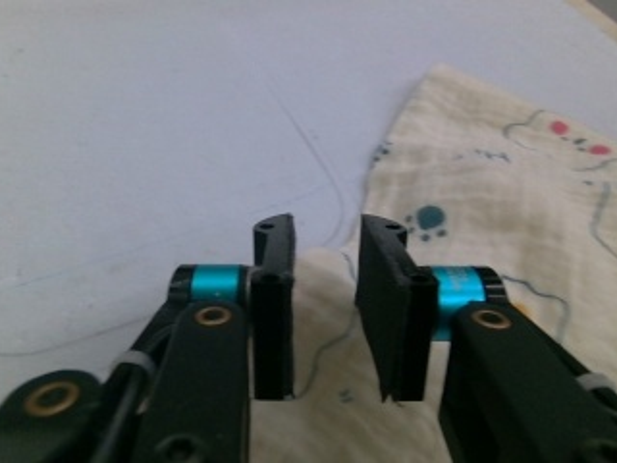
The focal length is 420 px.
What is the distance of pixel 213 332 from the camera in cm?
6.4

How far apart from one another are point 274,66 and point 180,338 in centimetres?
18.8

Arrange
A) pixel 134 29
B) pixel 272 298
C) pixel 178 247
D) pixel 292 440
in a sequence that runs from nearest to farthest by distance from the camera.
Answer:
pixel 272 298 → pixel 292 440 → pixel 178 247 → pixel 134 29

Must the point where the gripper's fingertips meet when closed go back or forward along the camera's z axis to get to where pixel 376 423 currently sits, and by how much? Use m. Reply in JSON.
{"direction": "forward", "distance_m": 0.019}

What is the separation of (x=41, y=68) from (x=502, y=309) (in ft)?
0.65

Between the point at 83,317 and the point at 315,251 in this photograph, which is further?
the point at 315,251

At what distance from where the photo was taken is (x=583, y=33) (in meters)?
0.36

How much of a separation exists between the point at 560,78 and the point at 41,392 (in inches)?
13.81

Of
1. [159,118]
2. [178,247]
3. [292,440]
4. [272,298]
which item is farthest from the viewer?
[159,118]

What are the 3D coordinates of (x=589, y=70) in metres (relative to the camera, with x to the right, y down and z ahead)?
(0.208, -0.120, 0.321)

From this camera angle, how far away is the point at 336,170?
0.19 m

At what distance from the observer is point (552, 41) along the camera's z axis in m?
0.33

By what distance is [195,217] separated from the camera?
15.5 cm

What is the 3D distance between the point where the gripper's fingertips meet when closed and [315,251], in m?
0.05

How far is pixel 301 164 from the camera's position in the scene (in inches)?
7.30

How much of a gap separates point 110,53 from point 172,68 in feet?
0.10

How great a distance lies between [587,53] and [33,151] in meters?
0.39

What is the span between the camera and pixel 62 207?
14.2 centimetres

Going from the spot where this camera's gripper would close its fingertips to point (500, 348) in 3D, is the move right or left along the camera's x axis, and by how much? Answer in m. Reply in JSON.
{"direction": "right", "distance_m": 0.026}

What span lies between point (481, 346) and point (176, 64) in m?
0.19

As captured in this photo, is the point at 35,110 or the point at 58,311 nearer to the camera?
the point at 58,311

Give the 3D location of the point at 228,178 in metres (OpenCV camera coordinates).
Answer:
(-0.033, -0.022, 0.170)

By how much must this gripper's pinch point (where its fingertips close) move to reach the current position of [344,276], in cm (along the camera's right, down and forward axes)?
(0.9, 0.9, 3.9)

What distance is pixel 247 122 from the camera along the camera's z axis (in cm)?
19.1

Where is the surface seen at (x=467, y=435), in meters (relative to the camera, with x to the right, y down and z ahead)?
(0.026, 0.033, 0.070)

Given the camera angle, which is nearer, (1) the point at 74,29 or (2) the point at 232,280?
(2) the point at 232,280

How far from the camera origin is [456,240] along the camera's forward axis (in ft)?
0.60
